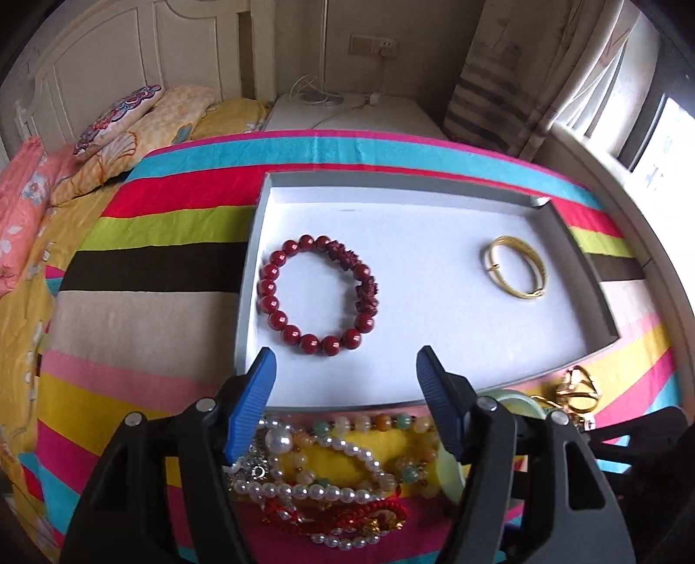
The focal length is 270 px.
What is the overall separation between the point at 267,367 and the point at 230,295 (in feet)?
0.274

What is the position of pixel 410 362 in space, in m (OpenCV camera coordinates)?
(0.038, 0.045, 0.150)

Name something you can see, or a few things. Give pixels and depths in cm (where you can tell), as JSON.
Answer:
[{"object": "shallow grey tray", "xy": [391, 180], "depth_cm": 20.8}, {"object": "gold bangle", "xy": [519, 292]}, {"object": "red bead bracelet", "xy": [272, 271]}, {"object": "striped cloth", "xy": [143, 269], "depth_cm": 17.1}, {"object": "pearl strand", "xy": [304, 493]}]

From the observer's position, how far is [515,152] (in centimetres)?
51.3

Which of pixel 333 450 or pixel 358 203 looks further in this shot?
pixel 358 203

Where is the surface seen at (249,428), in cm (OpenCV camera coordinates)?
(-3.2, 4.8, 7.6)

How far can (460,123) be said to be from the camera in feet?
2.106

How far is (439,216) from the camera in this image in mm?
222

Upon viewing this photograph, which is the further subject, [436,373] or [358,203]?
[358,203]

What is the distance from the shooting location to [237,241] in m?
0.192

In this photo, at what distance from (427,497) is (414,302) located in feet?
0.404

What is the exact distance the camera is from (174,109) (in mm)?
554

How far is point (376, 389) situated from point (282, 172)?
6.65 inches

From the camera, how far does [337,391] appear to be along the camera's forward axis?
0.138 metres

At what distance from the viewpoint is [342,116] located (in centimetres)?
65.4

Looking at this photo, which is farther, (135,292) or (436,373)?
(135,292)

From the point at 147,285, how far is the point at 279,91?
941 mm

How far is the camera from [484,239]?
0.699ft
